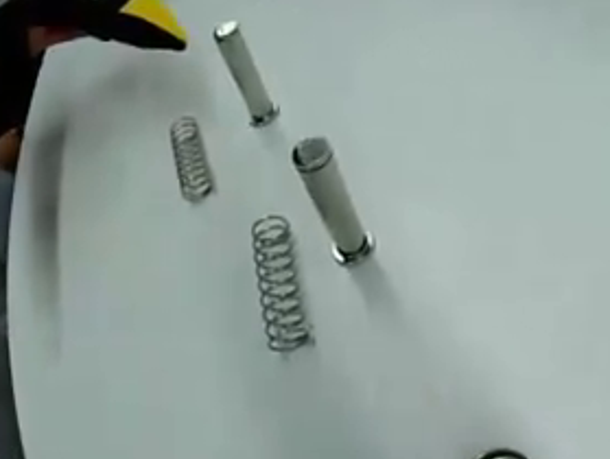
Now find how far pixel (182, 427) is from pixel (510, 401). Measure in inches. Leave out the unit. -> 4.8
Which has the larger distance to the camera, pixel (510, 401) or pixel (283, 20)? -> pixel (283, 20)
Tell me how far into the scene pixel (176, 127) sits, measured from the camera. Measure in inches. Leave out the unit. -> 9.7
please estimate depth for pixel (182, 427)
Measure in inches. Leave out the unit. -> 6.5
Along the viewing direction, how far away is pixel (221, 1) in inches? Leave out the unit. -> 13.8
